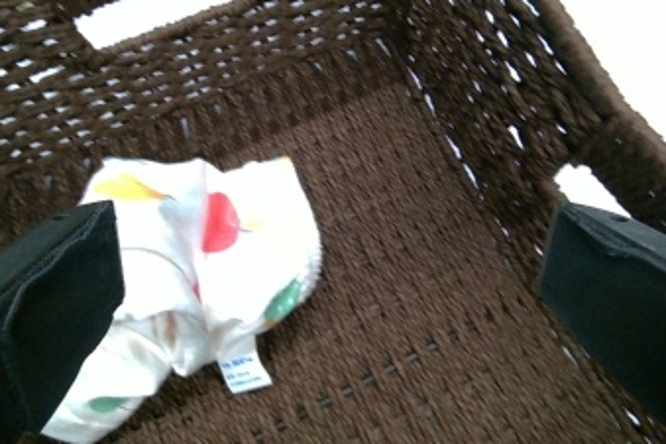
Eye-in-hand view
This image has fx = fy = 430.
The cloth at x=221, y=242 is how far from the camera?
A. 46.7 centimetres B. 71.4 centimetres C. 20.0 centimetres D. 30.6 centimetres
C

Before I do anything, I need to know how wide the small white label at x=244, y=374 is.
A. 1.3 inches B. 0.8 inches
B

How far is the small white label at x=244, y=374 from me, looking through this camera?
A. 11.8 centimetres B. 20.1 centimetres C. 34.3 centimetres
B

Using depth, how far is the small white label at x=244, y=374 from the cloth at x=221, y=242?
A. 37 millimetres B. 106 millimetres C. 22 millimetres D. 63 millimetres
D

